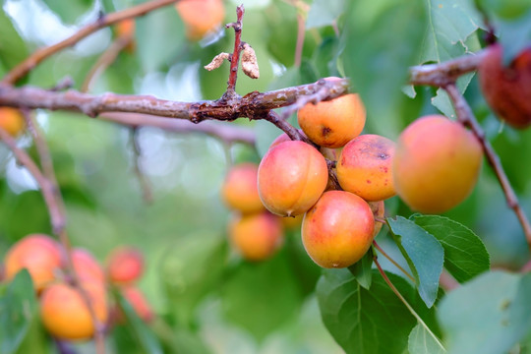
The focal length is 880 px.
Q1. depth from camera for the surface at x=507, y=42
(Unit: centimeters) Format: JSON
A1. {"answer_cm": 39.6}

Q2. Let me know the depth of the ripening apricot at x=436, y=164. (Unit: centimeters) Format: JSON
A2. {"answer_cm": 41.7}

Q3. which one closer to camera, the surface at x=360, y=44 or the green leaf at x=420, y=256? Format: JSON
A3. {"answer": "surface at x=360, y=44"}

Q4. What's the distance from my viewpoint to the thin twig at x=407, y=304? (Unit: centimeters) Format: JSON
A4. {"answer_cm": 54.3}

Q5. What is the depth value of the surface at x=359, y=203? (Unit: centimeters) Format: JSON
A5. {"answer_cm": 50.0}

